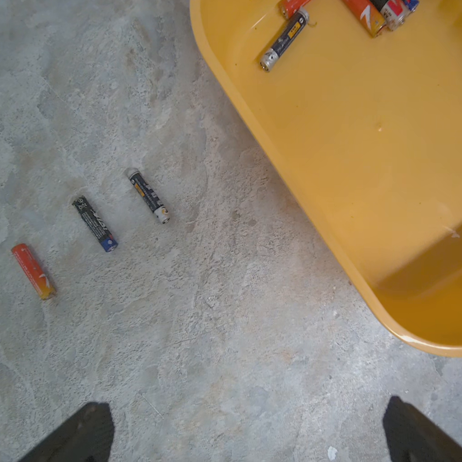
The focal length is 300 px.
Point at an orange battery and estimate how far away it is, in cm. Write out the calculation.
Pixel: (21, 251)
Edges: (17, 245), (50, 297)
Size in the image = √((50 - 17)² + (297 - 245)²) = 62 px
Actual size ≈ 4.4 cm
Depth = focal length × actual size / size in the image = 300 × 4.4 / 62 = 21.3 cm
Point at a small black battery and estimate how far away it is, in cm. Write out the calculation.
Pixel: (90, 217)
Edges: (77, 198), (113, 249)
Size in the image = √((113 - 77)² + (249 - 198)²) = 62 px
Actual size ≈ 4.4 cm
Depth = focal length × actual size / size in the image = 300 × 4.4 / 62 = 21.3 cm
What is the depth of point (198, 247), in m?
0.22
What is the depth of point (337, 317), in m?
0.22
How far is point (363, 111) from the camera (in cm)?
20.9
